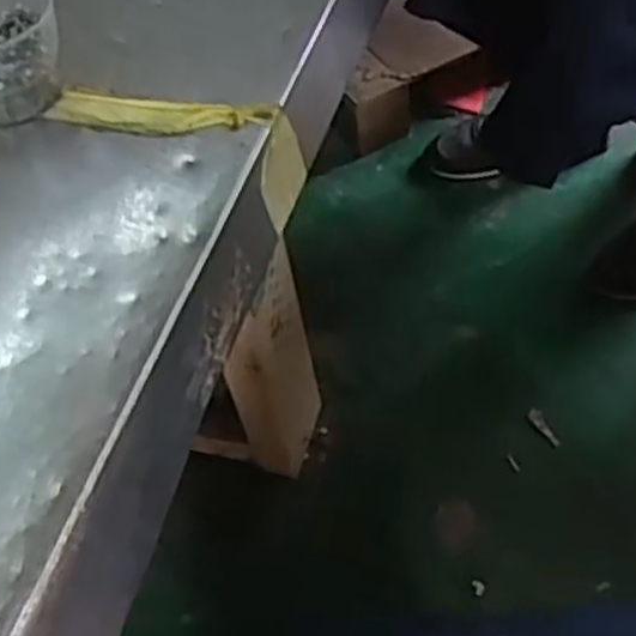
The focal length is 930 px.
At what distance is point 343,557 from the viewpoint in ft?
3.397

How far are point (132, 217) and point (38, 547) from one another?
0.147 meters

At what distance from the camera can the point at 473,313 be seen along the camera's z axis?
118.5 centimetres

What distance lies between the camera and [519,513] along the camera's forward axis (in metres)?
1.030

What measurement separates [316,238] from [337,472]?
0.326m

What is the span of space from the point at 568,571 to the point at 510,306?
1.138ft

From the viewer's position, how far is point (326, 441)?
1.094 metres

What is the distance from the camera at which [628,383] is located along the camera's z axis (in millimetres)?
1105

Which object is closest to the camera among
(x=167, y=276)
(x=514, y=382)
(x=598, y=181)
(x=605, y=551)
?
(x=167, y=276)

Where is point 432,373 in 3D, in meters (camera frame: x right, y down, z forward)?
(0.142, 0.067, 1.146)

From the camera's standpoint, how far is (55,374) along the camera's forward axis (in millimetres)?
375

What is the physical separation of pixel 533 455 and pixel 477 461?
0.065 m

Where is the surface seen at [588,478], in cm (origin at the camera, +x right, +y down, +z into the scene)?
(30.4, 18.0, 103.6)

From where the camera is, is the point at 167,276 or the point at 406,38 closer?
the point at 167,276

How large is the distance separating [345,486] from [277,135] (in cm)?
68.7

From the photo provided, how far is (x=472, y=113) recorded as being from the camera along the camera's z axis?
4.575 feet

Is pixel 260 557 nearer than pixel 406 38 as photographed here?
Yes

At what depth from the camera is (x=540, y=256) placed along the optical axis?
3.998 ft

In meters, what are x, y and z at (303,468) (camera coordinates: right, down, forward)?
(-0.015, 0.170, 1.074)

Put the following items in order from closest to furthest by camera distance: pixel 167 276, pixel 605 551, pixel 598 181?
pixel 167 276
pixel 605 551
pixel 598 181

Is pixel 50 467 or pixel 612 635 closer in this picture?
pixel 50 467

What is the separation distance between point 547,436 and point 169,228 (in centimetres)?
76.1

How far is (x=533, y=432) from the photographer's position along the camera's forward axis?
107.2 cm
